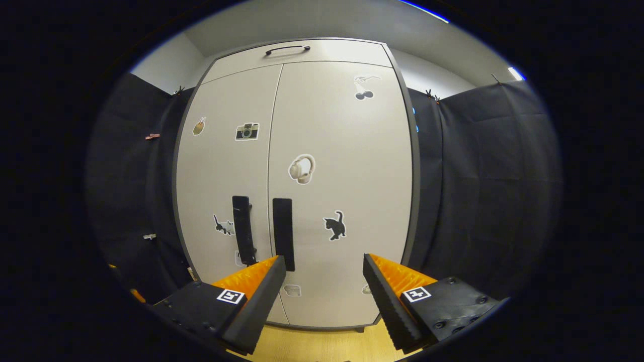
How far is the surface at <212, 274> to the surface at <312, 276>? Give it in cm. Number only.
26.9
What's the as-the-crow-flies distance from the surface at <209, 211> to the surface at <205, 272>? Give it in cm. Number only.
21.5
please estimate depth for the surface at <383, 225>
Give it in cm. Number only.
24.4
Let me know the depth of the surface at <325, 253>. Give it in cm. Number only.
25.0
What's the distance between the surface at <325, 253> and the surface at <212, 218>? Give it in cm. Number only.
23.4
What's the depth to the surface at <312, 276>? Give it in cm. Number only.
25.3
